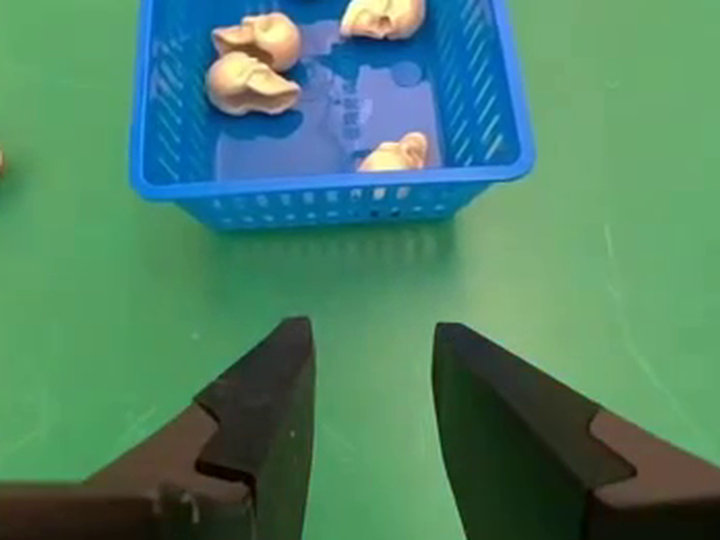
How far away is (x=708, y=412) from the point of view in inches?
8.70

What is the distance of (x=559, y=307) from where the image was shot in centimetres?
23.4

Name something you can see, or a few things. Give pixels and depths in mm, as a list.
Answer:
- blue plastic tray (327, 56): 265 mm

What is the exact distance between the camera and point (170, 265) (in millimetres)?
236

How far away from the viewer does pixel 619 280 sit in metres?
0.238

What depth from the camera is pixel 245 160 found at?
9.76 inches

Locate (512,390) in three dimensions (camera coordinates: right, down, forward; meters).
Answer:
(0.018, 0.014, 0.081)

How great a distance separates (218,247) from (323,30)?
0.333ft

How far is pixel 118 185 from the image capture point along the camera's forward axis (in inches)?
9.73

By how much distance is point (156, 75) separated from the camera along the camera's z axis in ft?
0.661

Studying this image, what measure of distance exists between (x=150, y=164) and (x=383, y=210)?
77 mm

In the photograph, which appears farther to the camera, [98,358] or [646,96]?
[646,96]

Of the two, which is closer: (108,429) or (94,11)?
(108,429)

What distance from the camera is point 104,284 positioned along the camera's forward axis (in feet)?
0.764

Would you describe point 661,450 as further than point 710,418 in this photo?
No

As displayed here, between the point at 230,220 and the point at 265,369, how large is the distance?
14.6 centimetres

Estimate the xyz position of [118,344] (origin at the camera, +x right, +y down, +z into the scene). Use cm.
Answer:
(-8.3, 2.5, 22.6)

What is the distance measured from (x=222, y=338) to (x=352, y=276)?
0.050 meters
